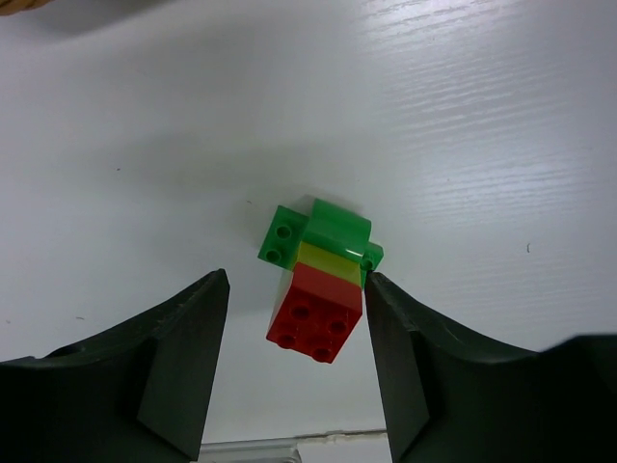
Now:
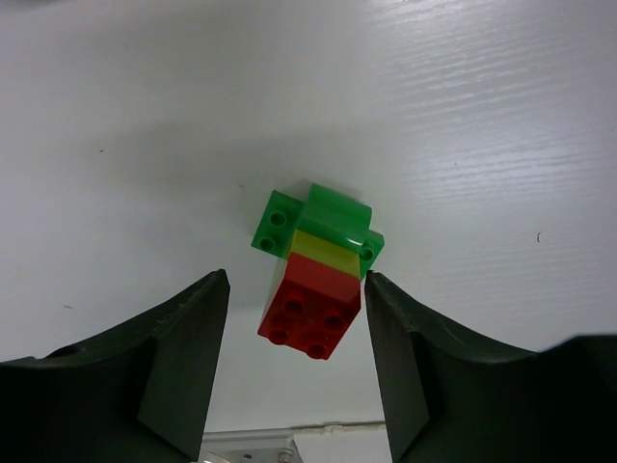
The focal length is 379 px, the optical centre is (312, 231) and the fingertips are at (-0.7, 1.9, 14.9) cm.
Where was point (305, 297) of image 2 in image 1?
[311, 303]
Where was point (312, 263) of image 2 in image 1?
[317, 272]
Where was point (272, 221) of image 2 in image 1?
[278, 234]
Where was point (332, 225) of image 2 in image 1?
[334, 237]
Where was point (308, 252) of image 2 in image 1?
[312, 262]
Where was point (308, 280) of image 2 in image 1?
[313, 287]
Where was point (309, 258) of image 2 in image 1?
[314, 268]
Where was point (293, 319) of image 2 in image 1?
[300, 324]
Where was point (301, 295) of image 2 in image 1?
[307, 301]
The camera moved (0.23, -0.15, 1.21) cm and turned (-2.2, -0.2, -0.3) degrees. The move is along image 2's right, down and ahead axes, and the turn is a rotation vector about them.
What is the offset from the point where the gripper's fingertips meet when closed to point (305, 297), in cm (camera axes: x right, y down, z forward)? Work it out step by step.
Match in image 1: (311, 303)
Lens distortion: small
Without the rotation = (311, 303) rotated by (2.2, 0.2, 0.3) degrees = (312, 288)
Parallax in y = 288 - 297 = -9 px, too small to triangulate
Depth ~ 14.2 cm
Right of the camera = (x - centre x) * depth / focal length = (305 - 312) * 14.2 / 379 = -0.3 cm
Down from the camera = (y - centre y) * depth / focal length = (297 - 231) * 14.2 / 379 = 2.5 cm
From the fingertips = (right, down, depth) - fingertips = (-0.3, 2.5, 14.2) - (-0.7, 1.9, 14.9) = (0.4, 0.6, -0.7) cm
Between the fingers? yes
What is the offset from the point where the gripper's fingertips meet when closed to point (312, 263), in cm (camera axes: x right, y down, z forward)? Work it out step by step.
Match in image 1: (317, 272)
Lens distortion: small
Without the rotation = (317, 272) rotated by (2.2, 0.2, 0.3) degrees = (318, 257)
Parallax in x = 318 - 312 = 6 px, too small to triangulate
Depth ~ 15.3 cm
Right of the camera = (x - centre x) * depth / focal length = (312 - 312) * 15.3 / 379 = 0.0 cm
Down from the camera = (y - centre y) * depth / focal length = (263 - 231) * 15.3 / 379 = 1.3 cm
From the fingertips = (right, down, depth) - fingertips = (0.0, 1.3, 15.3) - (-0.7, 1.9, 14.9) = (0.7, -0.6, 0.4) cm
Between the fingers? maybe
